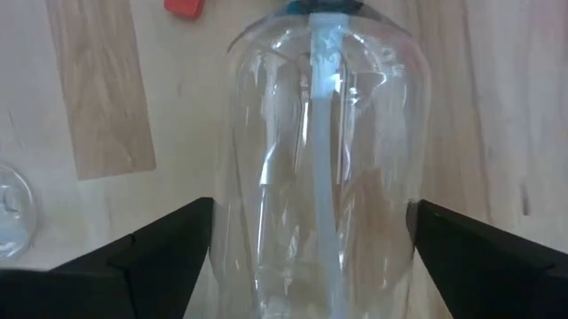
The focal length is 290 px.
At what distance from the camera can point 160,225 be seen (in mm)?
79

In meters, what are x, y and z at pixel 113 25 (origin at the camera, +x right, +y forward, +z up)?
(-0.088, 0.148, 0.071)

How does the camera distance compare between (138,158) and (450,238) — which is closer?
(450,238)

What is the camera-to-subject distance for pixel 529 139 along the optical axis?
0.133m

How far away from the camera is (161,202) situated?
15.4cm

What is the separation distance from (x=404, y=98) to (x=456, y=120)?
28 millimetres

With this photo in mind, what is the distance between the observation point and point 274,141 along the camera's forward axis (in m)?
0.126

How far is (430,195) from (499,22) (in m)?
0.085

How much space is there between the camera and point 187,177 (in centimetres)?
15.2

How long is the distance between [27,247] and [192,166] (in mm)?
113

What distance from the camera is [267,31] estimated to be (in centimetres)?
13.2

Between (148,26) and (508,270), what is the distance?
0.568 ft

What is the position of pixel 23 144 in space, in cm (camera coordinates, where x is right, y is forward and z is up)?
(-14.5, 16.0, 0.9)

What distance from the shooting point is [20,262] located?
0.167 m

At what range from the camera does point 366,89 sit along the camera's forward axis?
0.406ft

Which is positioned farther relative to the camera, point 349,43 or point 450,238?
point 349,43

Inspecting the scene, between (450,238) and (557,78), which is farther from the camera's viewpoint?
(557,78)

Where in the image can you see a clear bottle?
(319, 151)
